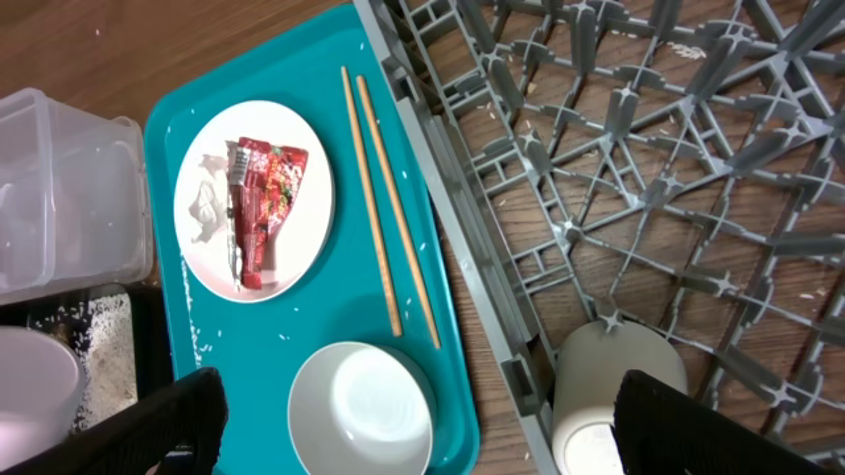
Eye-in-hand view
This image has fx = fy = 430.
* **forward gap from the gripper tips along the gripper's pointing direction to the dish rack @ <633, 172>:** 205 millimeters
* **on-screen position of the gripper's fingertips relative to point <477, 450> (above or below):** above
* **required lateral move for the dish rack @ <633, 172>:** right
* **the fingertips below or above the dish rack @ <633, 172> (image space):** below
